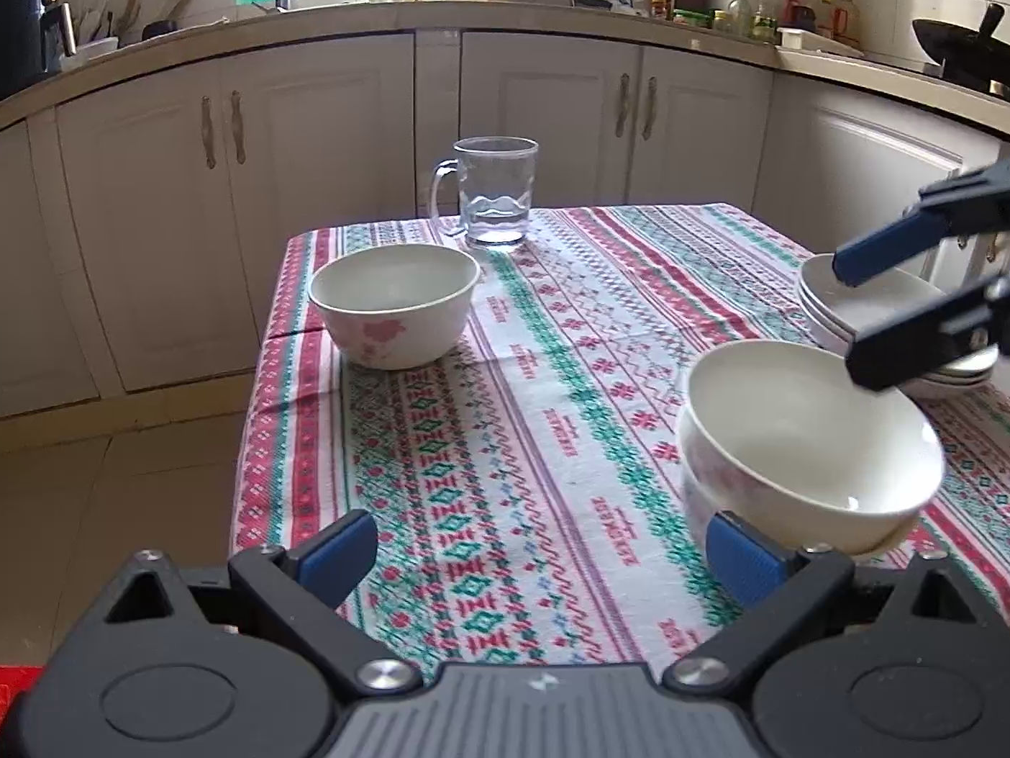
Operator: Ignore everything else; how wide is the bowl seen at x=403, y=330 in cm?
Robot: 8.6 centimeters.
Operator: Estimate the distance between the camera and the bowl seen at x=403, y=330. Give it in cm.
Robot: 28.9 centimeters.
